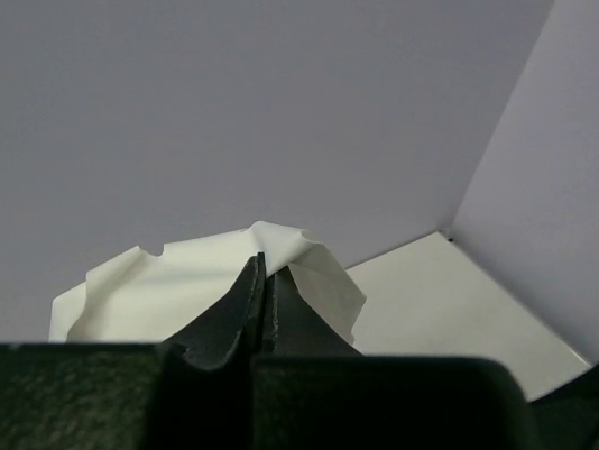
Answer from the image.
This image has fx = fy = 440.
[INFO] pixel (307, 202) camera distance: 63 cm
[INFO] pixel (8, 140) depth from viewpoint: 36 cm
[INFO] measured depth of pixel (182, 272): 18 cm
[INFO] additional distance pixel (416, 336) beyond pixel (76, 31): 39 cm
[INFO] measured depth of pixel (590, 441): 25 cm
